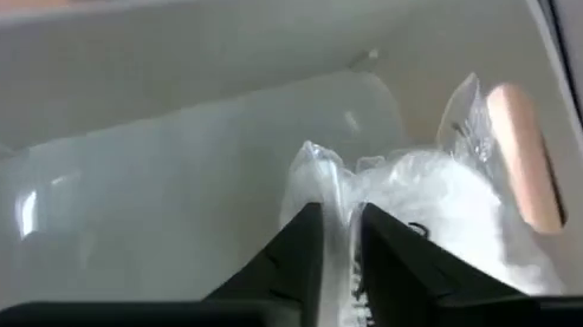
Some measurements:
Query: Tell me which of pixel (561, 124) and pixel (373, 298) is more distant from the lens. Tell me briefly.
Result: Probably pixel (561, 124).
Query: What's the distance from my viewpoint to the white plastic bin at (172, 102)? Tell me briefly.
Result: 15.0 centimeters from the camera.
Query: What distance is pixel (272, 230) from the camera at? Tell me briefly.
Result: Somewhere near 16.5 centimeters.
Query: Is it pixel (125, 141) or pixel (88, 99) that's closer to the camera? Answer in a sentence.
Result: Pixel (88, 99) is the nearer one.
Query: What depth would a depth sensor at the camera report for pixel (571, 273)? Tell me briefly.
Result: Estimated at 14.1 centimeters.
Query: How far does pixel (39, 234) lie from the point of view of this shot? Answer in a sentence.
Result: Pixel (39, 234) sits about 13.9 centimeters away.
